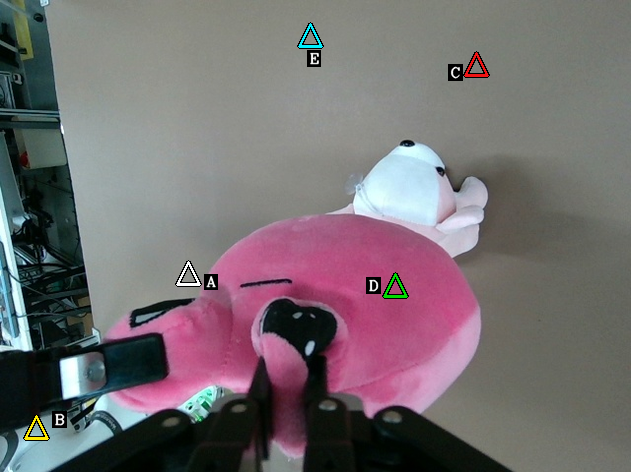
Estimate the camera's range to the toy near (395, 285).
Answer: 19.0 centimetres
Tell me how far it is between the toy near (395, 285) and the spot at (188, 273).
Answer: 83.0 centimetres
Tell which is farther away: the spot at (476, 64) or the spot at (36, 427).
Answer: the spot at (36, 427)
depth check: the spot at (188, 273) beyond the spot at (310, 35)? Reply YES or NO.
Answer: YES
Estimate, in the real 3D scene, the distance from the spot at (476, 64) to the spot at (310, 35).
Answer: 26.2 centimetres
